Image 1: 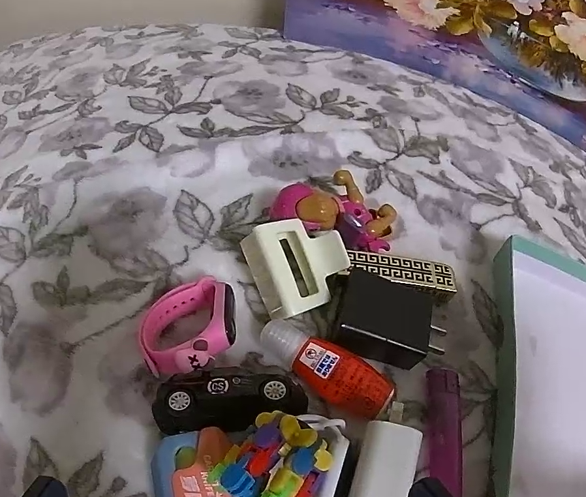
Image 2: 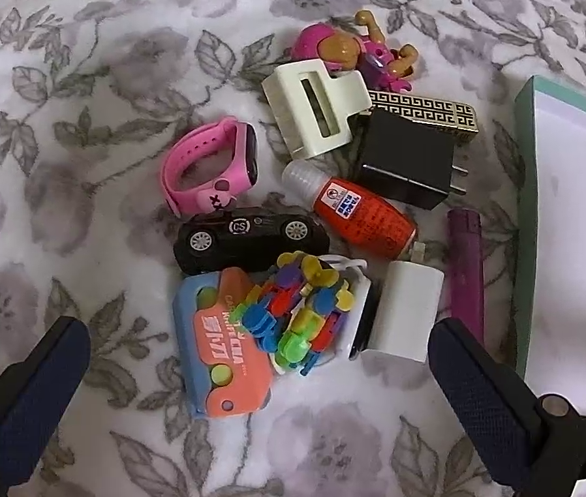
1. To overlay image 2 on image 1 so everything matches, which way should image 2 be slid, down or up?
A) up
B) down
B
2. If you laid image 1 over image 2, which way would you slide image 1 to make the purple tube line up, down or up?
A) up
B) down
A
